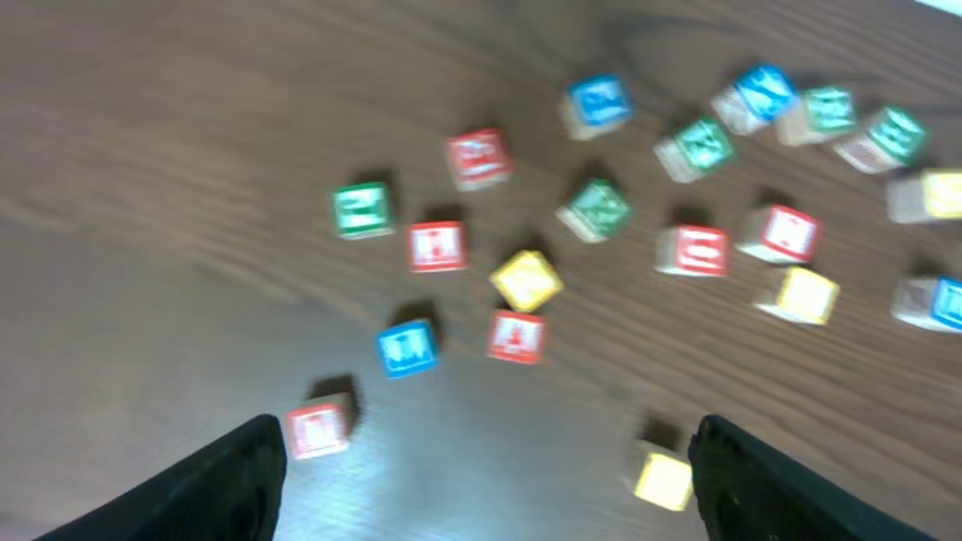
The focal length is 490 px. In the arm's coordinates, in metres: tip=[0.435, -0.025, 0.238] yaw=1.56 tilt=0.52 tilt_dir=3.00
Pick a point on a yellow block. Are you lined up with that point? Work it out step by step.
Yellow block: at (809, 292)
Spot straight below the gripper: (456, 338)
Error right in the picture ≈ 0.234 m
Error up in the picture ≈ 0.036 m
Picture right, in the arm's axes = (cos(yaw), sin(yaw)) = (cos(1.56), sin(1.56)) = (0.011, 1.000)
Picture up, in the arm's axes = (-sin(yaw), cos(yaw)) = (-1.000, 0.011)
Move = error right * picture right + error up * picture up = 0.234 * (0.011, 1.000) + 0.036 * (-1.000, 0.011) = (-0.033, 0.234) m
New position = tip + move = (0.435, -0.025) + (-0.033, 0.234) = (0.402, 0.209) m
Distance to move = sqrt((-0.033)^2 + 0.234^2) = 0.236 m
Lined up (within 0.02 m)? 0.236 >= 0.02, so no
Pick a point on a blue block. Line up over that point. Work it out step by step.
Blue block: at (406, 343)
Spot straight below the gripper: (456, 338)
Error right in the picture ≈ -0.031 m
Error up in the picture ≈ 0.000 m
Picture right, in the arm's axes = (cos(yaw), sin(yaw)) = (cos(1.56), sin(1.56)) = (0.011, 1.000)
Picture up, in the arm's axes = (-sin(yaw), cos(yaw)) = (-1.000, 0.011)
Move = error right * picture right + error up * picture up = -0.031 * (0.011, 1.000) + 0.000 * (-1.000, 0.011) = (0.000, -0.031) m
New position = tip + move = (0.435, -0.025) + (0.000, -0.031) = (0.435, -0.056) m
Distance to move = sqrt(0.000^2 + (-0.031)^2) = 0.031 m
Lined up before the move (within 0.02 m)? 0.031 >= 0.02, so no
